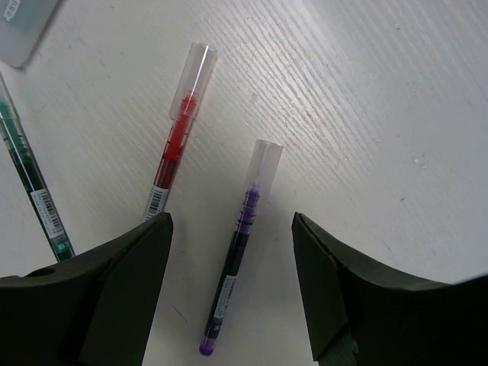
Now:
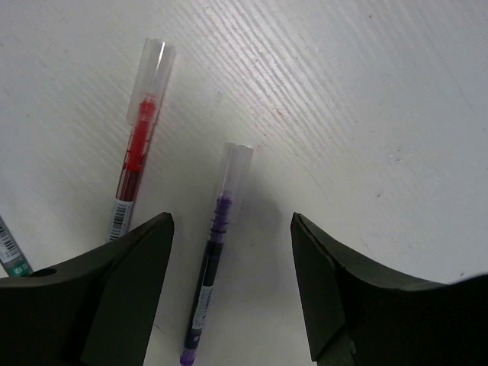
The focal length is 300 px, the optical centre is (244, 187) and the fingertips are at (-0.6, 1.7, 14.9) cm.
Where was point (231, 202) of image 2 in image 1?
[258, 195]
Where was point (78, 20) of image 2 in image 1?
[135, 27]
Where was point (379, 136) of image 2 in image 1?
[404, 140]
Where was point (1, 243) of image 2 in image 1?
[49, 220]
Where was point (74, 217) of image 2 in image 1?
[114, 201]
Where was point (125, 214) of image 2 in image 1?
[160, 200]
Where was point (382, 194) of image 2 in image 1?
[406, 197]
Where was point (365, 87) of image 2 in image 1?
[391, 93]
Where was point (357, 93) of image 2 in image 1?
[384, 99]
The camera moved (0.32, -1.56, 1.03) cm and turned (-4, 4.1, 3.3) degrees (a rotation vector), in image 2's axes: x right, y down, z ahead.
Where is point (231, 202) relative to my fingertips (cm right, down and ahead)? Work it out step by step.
Same point in image 1: (258, 195)
Lens distortion: small
Corrected for the turn = (258, 195) rotated by (4, -4.1, -3.3) degrees = (236, 174)
Disparity in y = 174 - 202 = -28 px
Pixels from centre = 174 - 187 = -13 px
Depth = (focal length * move down - pixels from centre * move ahead) / disparity = (300 * (-1.56) - (-13) * 1.03) / (-28) = (-468 - (-13.39)) / (-28) = -454.61 / (-28) = 16.2 cm
Right of the camera = (x - centre x) * depth / focal length = (231 - 244) * 16.2 / 300 = -0.7 cm
Down from the camera = (y - centre y) * depth / focal length = (202 - 187) * 16.2 / 300 = 0.8 cm
From the fingertips = (right, down, depth) - fingertips = (-0.7, 0.8, 16.2) - (-0.6, 1.7, 14.9) = (-0.1, -0.9, 1.3) cm
If I closed now, would that point be between the fingertips? maybe
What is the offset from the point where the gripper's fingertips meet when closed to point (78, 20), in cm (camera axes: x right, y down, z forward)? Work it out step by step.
Same point in image 1: (135, 27)
Lens distortion: small
Corrected for the turn = (135, 27) rotated by (4, -4.1, -3.3) degrees = (94, 1)
Disparity in y = 1 - 20 = -19 px
Pixels from centre = 1 - 187 = -186 px
Depth = (focal length * move down - pixels from centre * move ahead) / disparity = (300 * (-1.56) - (-186) * 1.03) / (-19) = (-468 - (-191.58)) / (-19) = -276.42 / (-19) = 14.5 cm
Right of the camera ~ -8.2 cm
Down from the camera ~ -8.2 cm
From the fingertips = (right, down, depth) - fingertips = (-8.2, -8.2, 14.5) - (-0.6, 1.7, 14.9) = (-7.6, -9.9, -0.4) cm
If I closed now, would that point be between the fingertips? no
